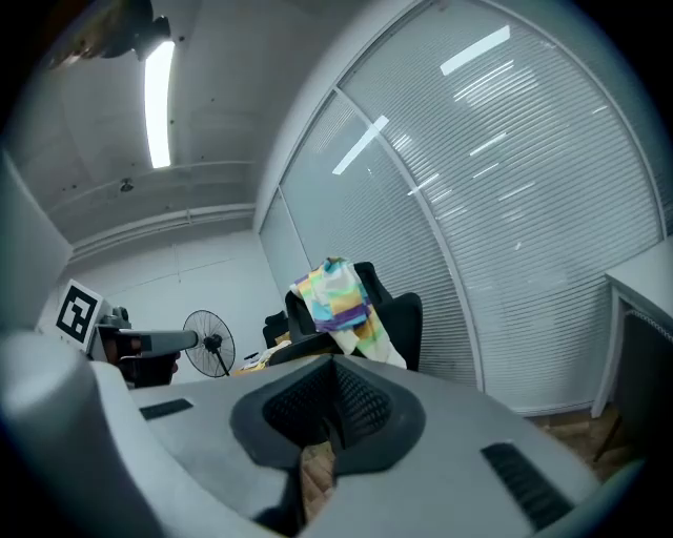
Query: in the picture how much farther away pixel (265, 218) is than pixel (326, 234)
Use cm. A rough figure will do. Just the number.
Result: 78
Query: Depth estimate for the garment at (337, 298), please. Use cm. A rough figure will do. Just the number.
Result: 32
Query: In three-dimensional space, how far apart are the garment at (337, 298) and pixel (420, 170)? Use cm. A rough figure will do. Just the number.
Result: 71
